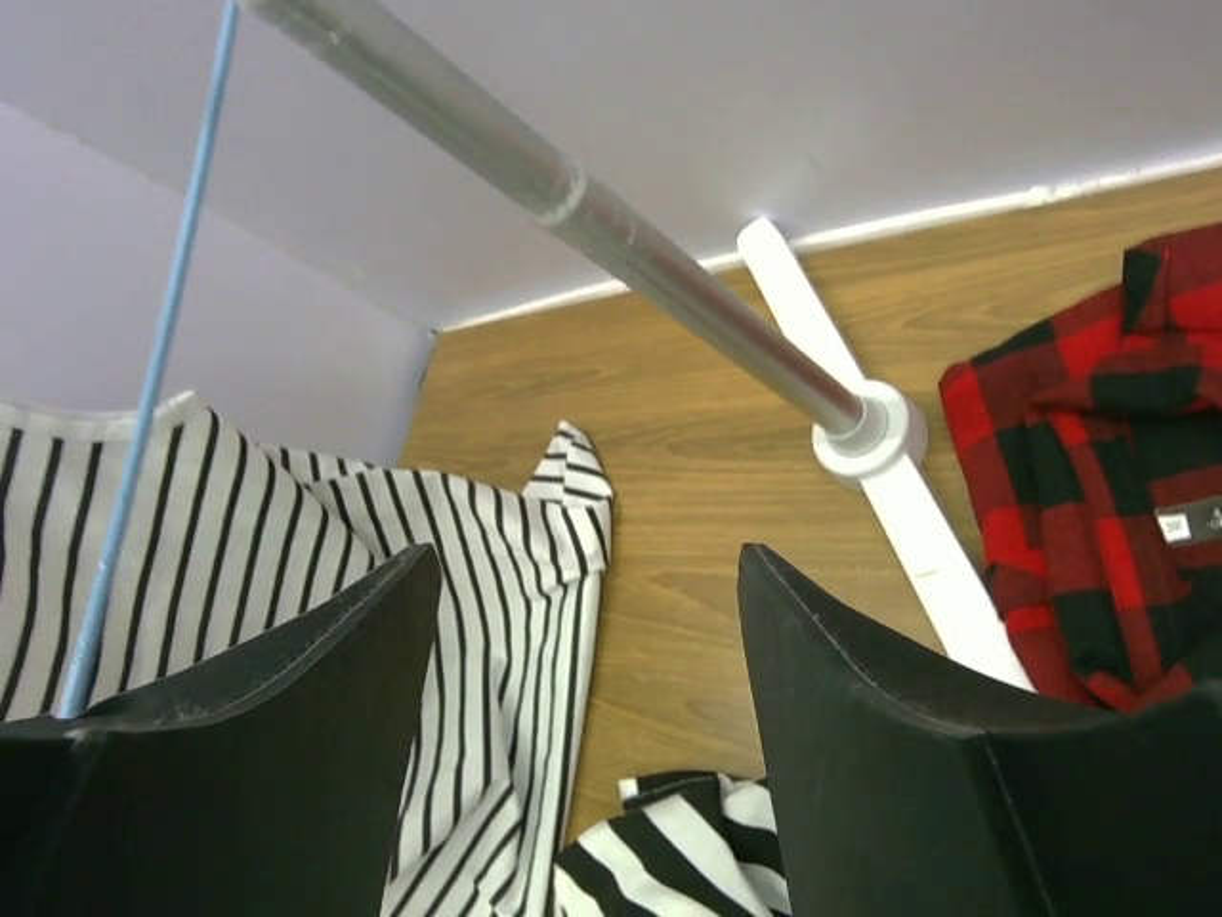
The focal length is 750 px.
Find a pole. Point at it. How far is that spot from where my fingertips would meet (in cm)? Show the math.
Where the fingertips would meet: pixel (585, 562), depth ~ 14.9 cm
Pole: pixel (354, 37), depth ~ 19.4 cm
Ahead = object depth - fingertip depth = 19.4 - 14.9 = 4.5 cm
Right of the fingertips ~ -6.2 cm
Down from the fingertips ~ -13.1 cm
Distance = sqrt(ahead**2 + right**2 + down**2) = sqrt(4.5**2 + (-6.2)**2 + (-13.1)**2) = 15.2 cm
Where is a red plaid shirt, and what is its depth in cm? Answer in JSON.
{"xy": [1083, 421], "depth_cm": 33.7}
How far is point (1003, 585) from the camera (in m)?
0.333
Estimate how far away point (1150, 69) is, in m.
0.339
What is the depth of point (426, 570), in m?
0.135
